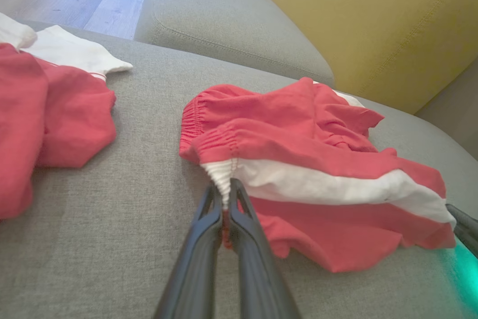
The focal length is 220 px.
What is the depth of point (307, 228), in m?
0.148
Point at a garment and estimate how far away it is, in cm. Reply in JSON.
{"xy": [349, 201], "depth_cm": 13.4}
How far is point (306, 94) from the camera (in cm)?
21.5
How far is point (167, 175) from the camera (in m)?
0.171
